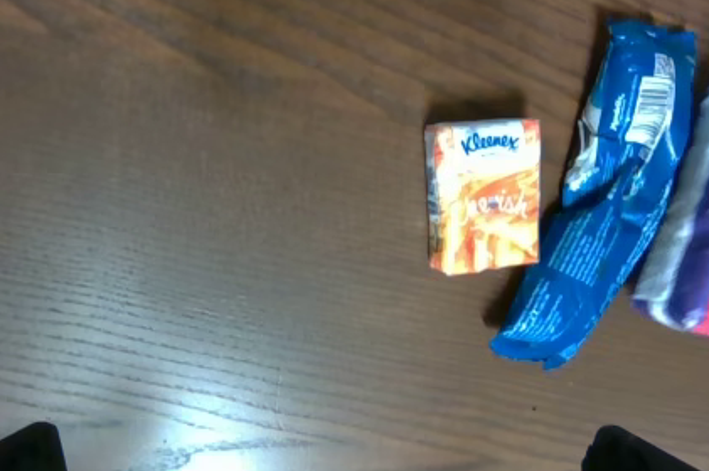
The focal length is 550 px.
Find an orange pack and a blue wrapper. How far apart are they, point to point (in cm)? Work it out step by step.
Orange pack: pixel (482, 153), depth ≈ 25.9 cm
Blue wrapper: pixel (637, 115), depth ≈ 26.8 cm
Difference across the image ≈ 8.3 cm
Depth difference = 26.8 - 25.9 = 0.9 cm
Total distance = √(difference across the image² + depth difference²) = √(8.3² + 0.9²) = 8.3 cm
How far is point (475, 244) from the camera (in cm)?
27.2
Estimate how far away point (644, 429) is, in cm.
35.5
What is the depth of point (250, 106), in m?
0.265
